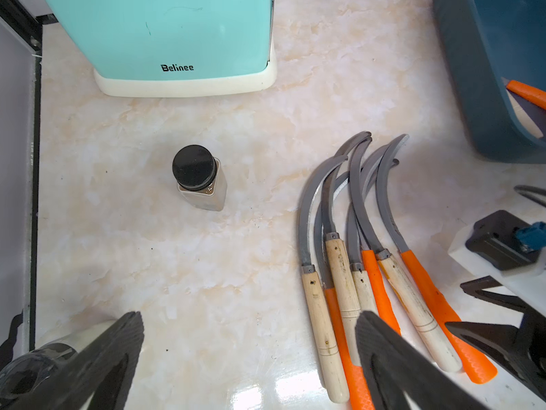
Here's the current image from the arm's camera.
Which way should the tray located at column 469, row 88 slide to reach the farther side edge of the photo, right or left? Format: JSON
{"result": "left"}
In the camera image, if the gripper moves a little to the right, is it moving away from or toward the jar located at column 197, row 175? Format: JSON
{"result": "away from"}
